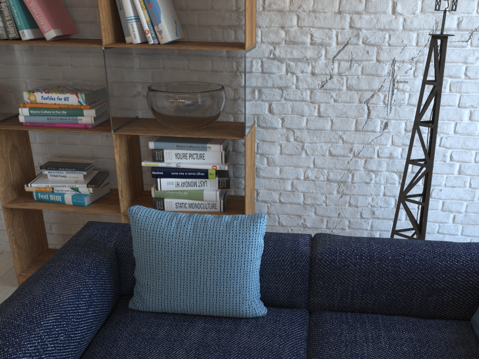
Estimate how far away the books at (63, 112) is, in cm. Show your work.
Edge pixels: (19, 114), (107, 107)
Actual size ≈ 46.0 cm
Size in pixels = √((107 − 19)² + (114 − 107)²) = 88 px
Focal length ≈ 510 px
Distance from the camera = focal length × actual size ÷ size in pixels = 510 × 46.0 ÷ 88 = 266.6 cm
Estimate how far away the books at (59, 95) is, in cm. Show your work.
Edge pixels: (23, 93), (106, 96)
Actual size ≈ 43.3 cm
Size in pixels = √((106 − 23)² + (96 − 93)²) = 83 px
Distance from the camera = focal length × actual size ÷ size in pixels = 510 × 43.3 ÷ 83 = 266.1 cm
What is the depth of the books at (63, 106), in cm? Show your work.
Edge pixels: (20, 106), (107, 101)
Actual size ≈ 45.5 cm
Size in pixels = √((107 − 20)² + (106 − 101)²) = 87 px
Distance from the camera = focal length × actual size ÷ size in pixels = 510 × 45.5 ÷ 87 = 266.7 cm
